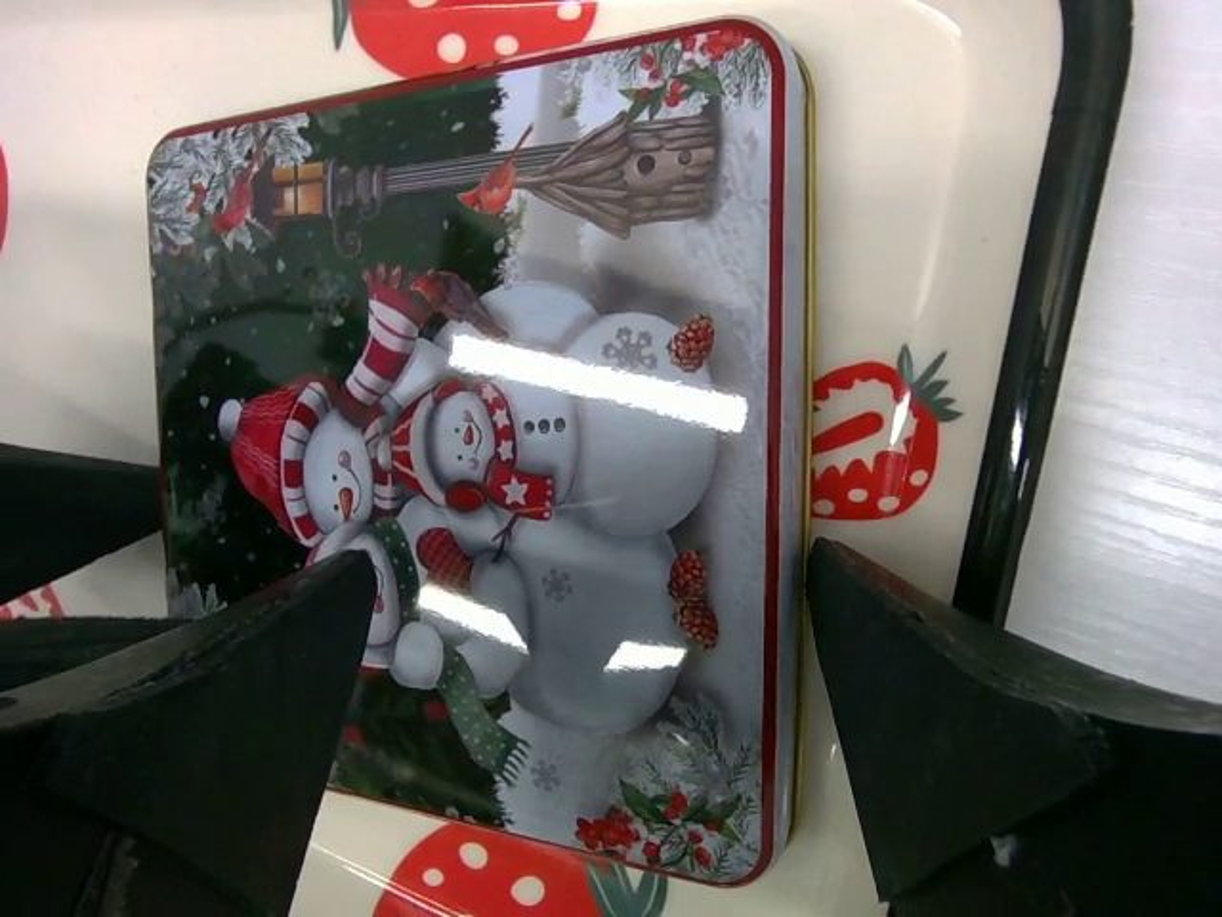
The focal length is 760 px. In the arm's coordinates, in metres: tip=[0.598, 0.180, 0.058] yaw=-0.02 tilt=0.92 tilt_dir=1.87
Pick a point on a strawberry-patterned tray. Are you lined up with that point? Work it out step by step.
Strawberry-patterned tray: at (898, 172)
Going straight down, the gripper lands at: (588, 561)
Error right in the image ≈ 0.058 m
Error up in the image ≈ 0.070 m
Image right, in the arm's axes = (cos(yaw), sin(yaw)) = (cos(-0.02), sin(-0.02)) = (1.000, -0.020)
Image up, in the arm's axes = (-sin(yaw), cos(yaw)) = (0.020, 1.000)
Move = error right × image right + error up × image up = 0.058 × (1.000, -0.020) + 0.070 × (0.020, 1.000) = (0.059, 0.069) m
New position = tip + move = (0.598, 0.180) + (0.059, 0.069) = (0.657, 0.249) m
Distance to move = √(0.059² + 0.069²) = 0.091 m
Lined up (within 0.02 m)? 0.091 ≥ 0.02, so no
